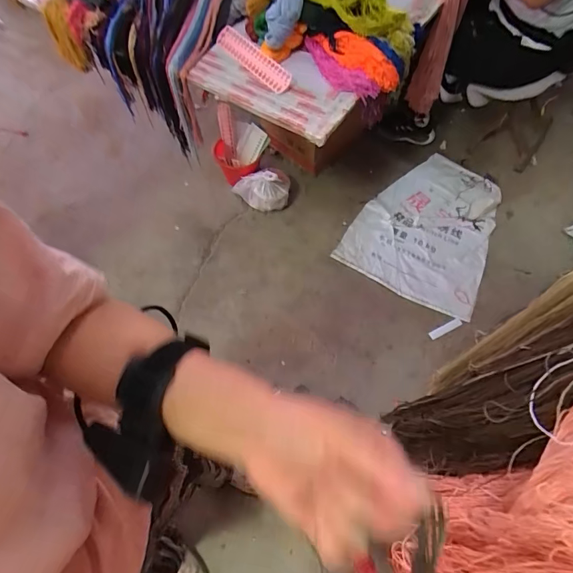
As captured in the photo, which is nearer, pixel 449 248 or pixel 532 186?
pixel 449 248

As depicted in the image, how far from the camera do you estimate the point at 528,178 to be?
63.73 inches

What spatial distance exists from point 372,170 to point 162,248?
93.2 cm

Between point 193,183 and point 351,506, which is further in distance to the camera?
point 193,183

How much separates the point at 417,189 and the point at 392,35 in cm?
68.6

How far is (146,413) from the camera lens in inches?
10.56

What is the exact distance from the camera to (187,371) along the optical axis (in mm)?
265

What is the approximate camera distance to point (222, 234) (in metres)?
1.541

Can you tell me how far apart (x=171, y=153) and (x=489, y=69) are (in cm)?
123.3

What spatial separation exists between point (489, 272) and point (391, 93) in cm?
71.8

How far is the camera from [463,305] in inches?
52.02

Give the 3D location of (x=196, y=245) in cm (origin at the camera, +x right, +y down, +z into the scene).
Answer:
(-35.6, -16.3, 154.2)

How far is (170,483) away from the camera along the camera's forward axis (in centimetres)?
43.9

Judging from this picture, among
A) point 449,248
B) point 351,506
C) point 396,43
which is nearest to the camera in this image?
point 351,506

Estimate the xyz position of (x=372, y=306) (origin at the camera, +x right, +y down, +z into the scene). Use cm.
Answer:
(30.6, 7.2, 137.7)

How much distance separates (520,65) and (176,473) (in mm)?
1404

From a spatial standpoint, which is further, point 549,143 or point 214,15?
point 549,143

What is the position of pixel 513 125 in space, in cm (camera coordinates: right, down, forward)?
(85.3, -60.2, 145.9)

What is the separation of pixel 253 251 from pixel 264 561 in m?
0.966

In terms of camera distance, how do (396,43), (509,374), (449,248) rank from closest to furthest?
(509,374) → (396,43) → (449,248)

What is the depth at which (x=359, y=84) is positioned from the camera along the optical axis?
97.8 cm

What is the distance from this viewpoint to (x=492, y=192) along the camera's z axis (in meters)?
1.540

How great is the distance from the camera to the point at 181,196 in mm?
1773
